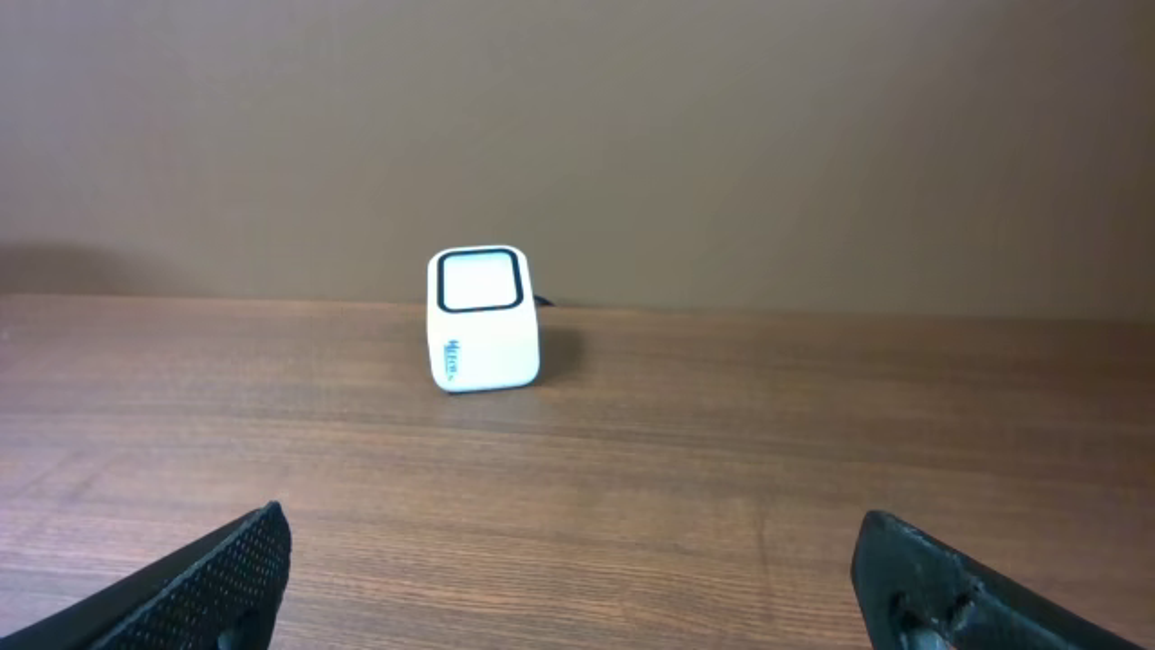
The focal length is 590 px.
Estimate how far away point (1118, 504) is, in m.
0.356
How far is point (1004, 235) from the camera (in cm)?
55.9
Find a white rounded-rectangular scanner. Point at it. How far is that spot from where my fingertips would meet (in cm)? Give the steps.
Where the fingertips would meet: pixel (570, 538), depth ≈ 9.5 cm
White rounded-rectangular scanner: pixel (479, 309), depth ≈ 48.7 cm
Ahead = object depth - fingertip depth = 48.7 - 9.5 = 39.2 cm
Right of the fingertips ≈ -7.6 cm
Down from the fingertips ≈ -4.6 cm
Total distance = √(ahead² + right² + down²) = √(39.2² + (-7.6)² + (-4.6)²) = 40.2 cm
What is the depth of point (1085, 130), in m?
0.511
